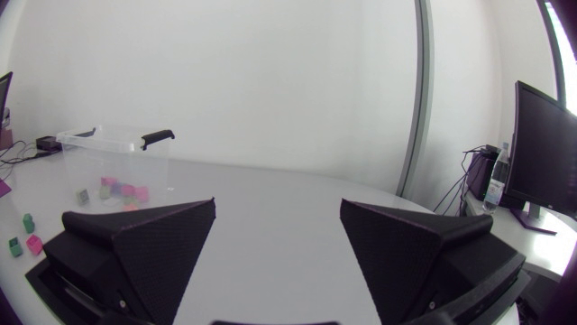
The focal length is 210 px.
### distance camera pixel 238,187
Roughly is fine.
60 cm

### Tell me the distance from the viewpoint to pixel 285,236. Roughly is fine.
39 cm

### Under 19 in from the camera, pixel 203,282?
Yes

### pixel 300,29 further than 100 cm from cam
No

